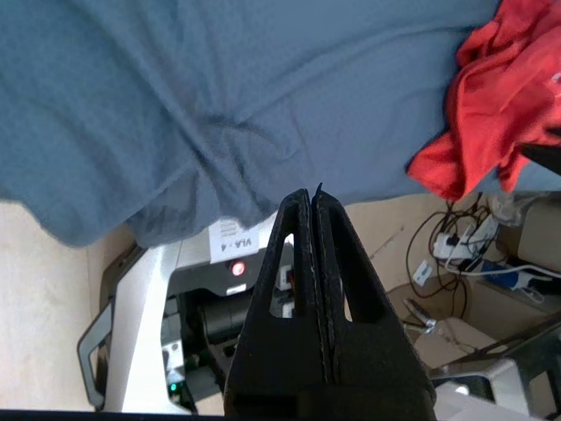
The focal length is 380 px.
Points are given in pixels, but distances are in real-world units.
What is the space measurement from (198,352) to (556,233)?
4.028 ft

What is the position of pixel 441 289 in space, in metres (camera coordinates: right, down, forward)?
(0.584, 0.288, 1.383)

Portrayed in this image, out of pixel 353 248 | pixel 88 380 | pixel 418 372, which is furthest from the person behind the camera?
pixel 88 380

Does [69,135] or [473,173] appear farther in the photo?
[473,173]

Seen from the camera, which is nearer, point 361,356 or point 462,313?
point 361,356

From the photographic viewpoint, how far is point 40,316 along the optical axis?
0.79m

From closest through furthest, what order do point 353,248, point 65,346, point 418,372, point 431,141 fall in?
point 418,372 < point 353,248 < point 431,141 < point 65,346

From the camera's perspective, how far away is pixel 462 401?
37.5cm

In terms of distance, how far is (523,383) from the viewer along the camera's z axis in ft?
1.53

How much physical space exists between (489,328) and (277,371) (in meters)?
1.61

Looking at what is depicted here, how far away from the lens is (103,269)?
831mm

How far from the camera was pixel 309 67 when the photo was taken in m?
0.32

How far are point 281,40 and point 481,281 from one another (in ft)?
4.67

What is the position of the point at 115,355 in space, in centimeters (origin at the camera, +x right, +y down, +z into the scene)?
(-29.9, 26.3, 67.9)

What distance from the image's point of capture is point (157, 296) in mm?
667

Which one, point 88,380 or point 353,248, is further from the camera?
point 88,380

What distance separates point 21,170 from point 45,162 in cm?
1.7

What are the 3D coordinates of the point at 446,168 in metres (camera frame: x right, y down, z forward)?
(0.194, -0.049, 0.447)

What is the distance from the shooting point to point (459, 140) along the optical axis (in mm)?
423

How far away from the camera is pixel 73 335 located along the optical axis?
839 mm

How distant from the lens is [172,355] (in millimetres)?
748

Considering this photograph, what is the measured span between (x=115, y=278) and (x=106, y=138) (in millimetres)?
468

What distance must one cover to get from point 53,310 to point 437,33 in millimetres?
864
